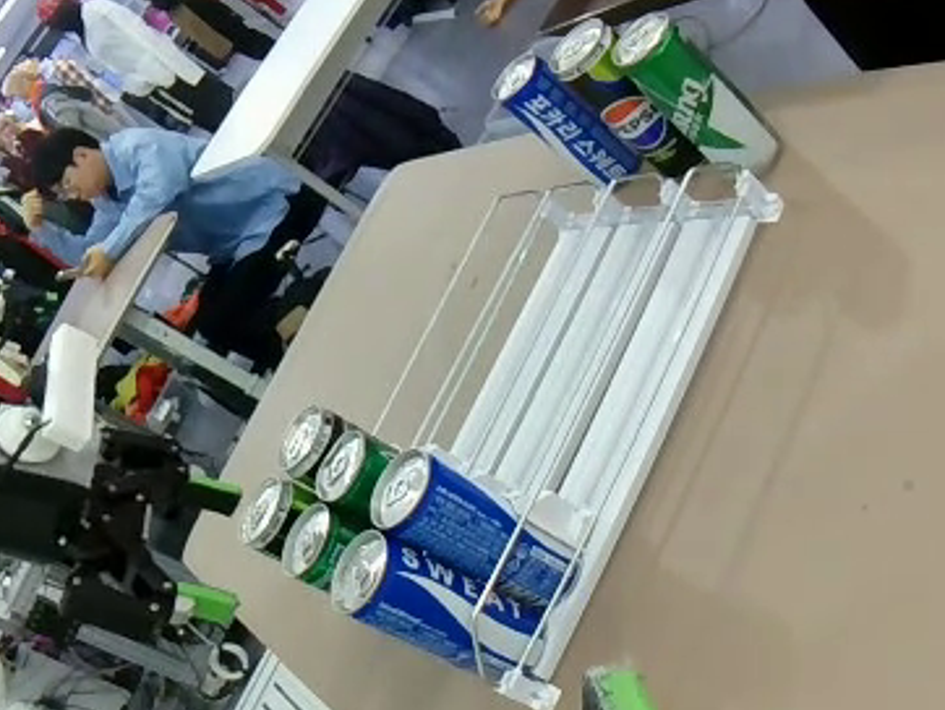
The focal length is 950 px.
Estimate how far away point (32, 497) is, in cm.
51.5
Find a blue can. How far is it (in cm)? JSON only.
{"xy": [528, 84], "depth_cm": 71.2}
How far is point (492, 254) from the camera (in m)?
0.90
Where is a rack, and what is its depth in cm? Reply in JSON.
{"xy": [557, 398], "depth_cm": 70.2}
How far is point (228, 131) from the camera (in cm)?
250.5
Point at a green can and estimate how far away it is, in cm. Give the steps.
Position in the image: (361, 460)
Edges: (336, 510), (370, 437)
Size in pixels = sqrt((370 - 336)**2 + (510 - 437)**2) = 81 px
True size ~ 5.3 cm
Distance from the camera = focal length * true size / size in pixels = 950 * 5.3 / 81 = 62.2 cm
